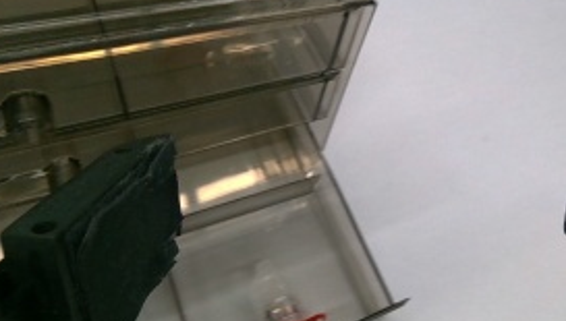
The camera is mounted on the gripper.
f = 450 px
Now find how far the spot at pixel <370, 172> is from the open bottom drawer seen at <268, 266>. ~71 millimeters
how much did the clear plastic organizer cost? i can't tell its price from a photo.
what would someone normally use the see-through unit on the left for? storing small items
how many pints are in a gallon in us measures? there are 8 pints in a us gallon.
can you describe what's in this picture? a dark gripper finger is in front of a clear plastic drawer unit on a white surface, with an open drawer holding a small clear item with a bit of red.
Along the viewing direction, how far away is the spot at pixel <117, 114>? ~147 millimeters
